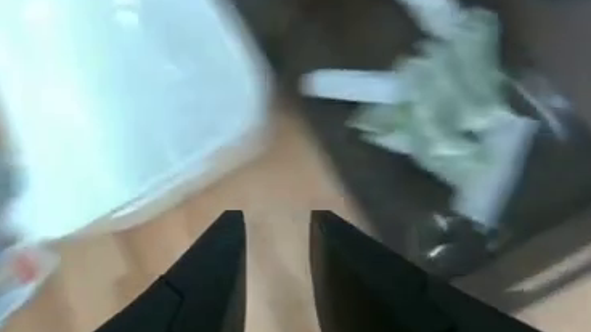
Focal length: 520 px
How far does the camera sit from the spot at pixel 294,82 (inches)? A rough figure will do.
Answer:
12
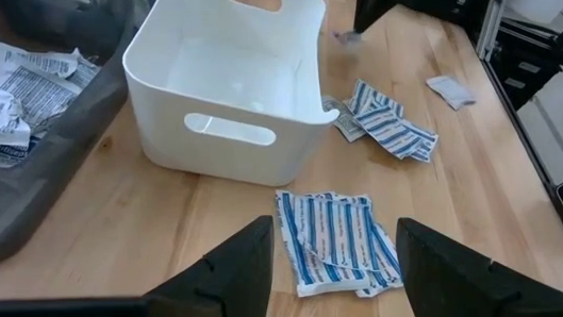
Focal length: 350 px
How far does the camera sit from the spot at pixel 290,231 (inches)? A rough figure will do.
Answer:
10
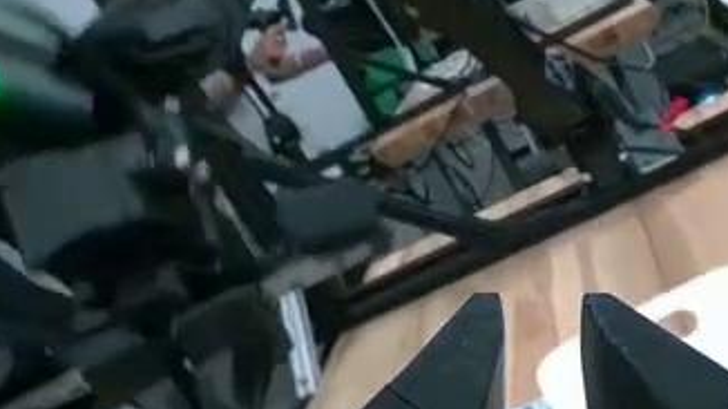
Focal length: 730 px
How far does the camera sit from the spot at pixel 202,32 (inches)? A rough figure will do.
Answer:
15
